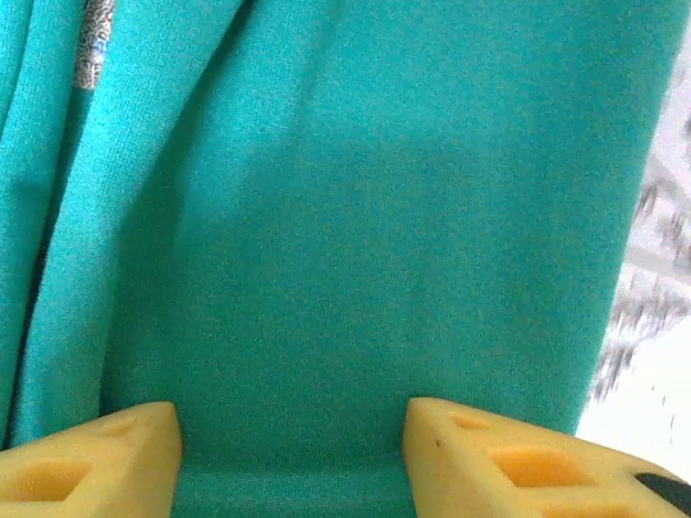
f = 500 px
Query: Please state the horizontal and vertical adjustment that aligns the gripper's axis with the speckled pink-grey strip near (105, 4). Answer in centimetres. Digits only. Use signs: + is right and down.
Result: [-3.3, -7.2]
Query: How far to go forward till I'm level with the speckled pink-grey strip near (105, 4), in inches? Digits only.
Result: 1.1
